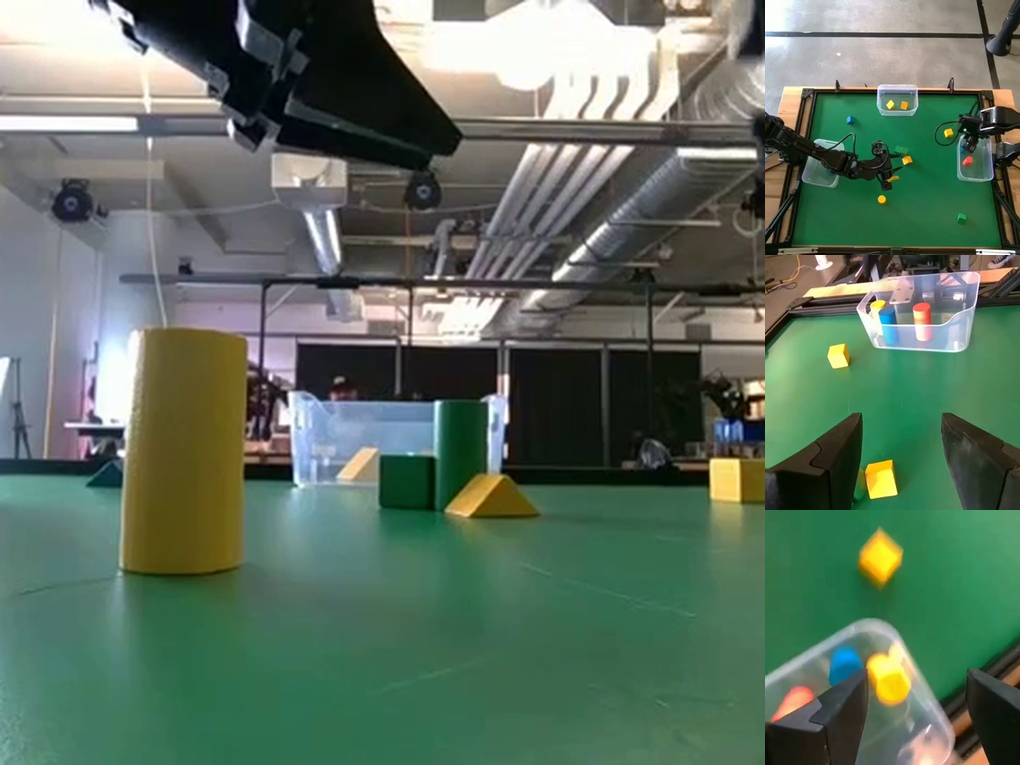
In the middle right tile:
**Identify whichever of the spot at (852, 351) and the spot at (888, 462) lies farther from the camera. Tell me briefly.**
Probably the spot at (852, 351).

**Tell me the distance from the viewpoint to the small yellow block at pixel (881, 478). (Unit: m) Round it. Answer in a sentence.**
Its depth is about 0.25 m.

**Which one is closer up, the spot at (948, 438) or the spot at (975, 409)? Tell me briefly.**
Going with the spot at (948, 438).

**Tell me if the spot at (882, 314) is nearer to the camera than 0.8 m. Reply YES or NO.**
YES

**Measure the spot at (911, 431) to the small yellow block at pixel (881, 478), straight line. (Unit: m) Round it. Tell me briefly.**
Close to 0.08 m.

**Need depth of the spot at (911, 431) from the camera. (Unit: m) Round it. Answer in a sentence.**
The spot at (911, 431) sits about 0.30 m away.

